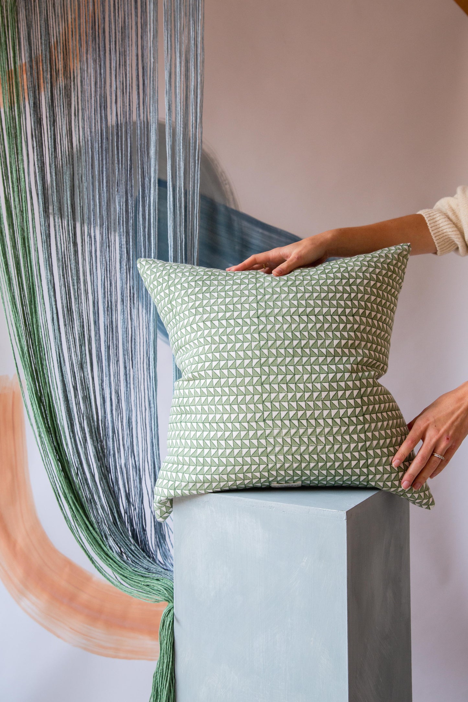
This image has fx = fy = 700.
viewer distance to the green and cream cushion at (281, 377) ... 1148 millimeters
